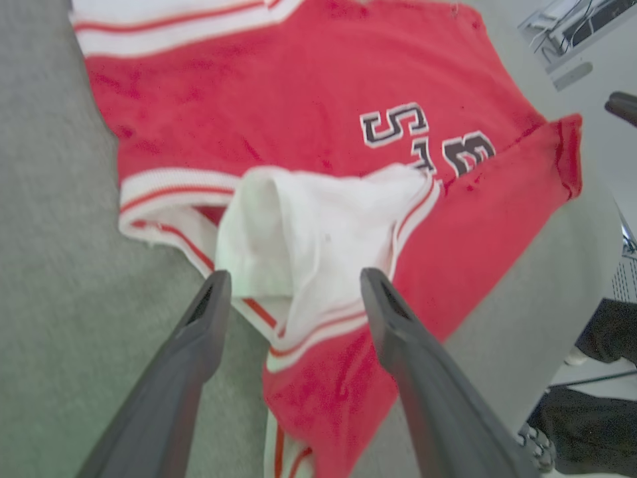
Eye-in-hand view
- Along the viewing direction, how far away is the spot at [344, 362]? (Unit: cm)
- Around 15.7 cm.
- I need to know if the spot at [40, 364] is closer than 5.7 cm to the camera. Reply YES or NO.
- NO.
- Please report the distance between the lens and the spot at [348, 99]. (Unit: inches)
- Around 8.3 in.
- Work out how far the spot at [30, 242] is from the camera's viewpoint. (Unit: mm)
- Around 123 mm.
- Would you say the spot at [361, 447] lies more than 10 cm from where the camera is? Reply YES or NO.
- YES.
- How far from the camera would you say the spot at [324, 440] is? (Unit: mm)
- Around 152 mm.
